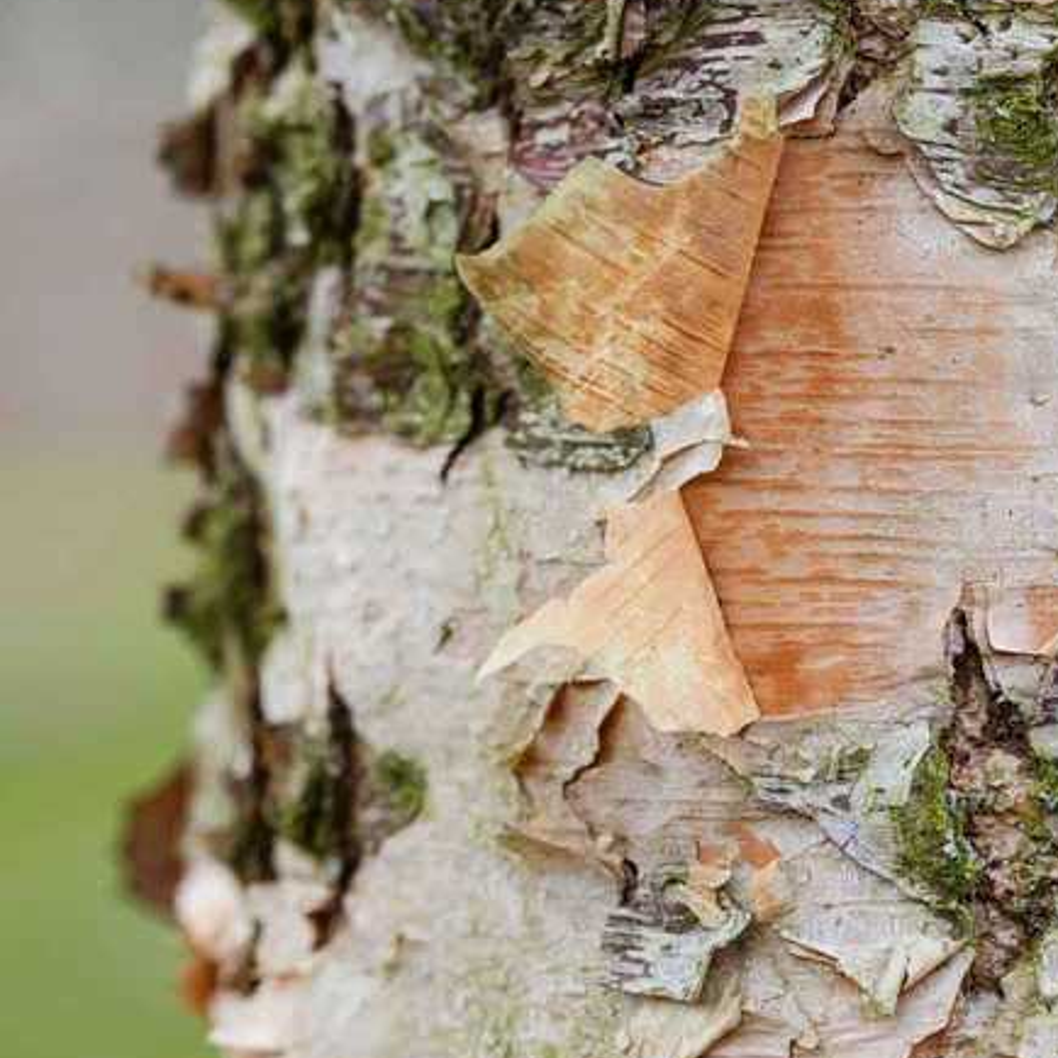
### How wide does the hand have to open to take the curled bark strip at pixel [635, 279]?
~0.046 m

